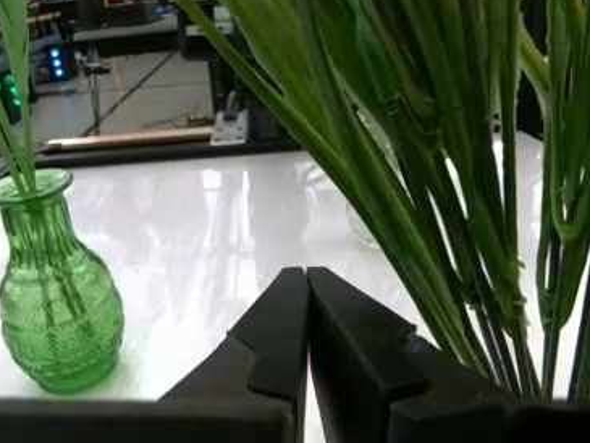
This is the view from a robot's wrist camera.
camera depth of the surface at (172, 322) (cm) = 37.7
the surface at (141, 256) camera depth (cm) = 46.4
estimated depth of the surface at (531, 193) (cm) = 54.8
the surface at (440, 312) distance from lens (cm) = 10.9
the surface at (83, 379) depth (from camera) (cm) = 31.1
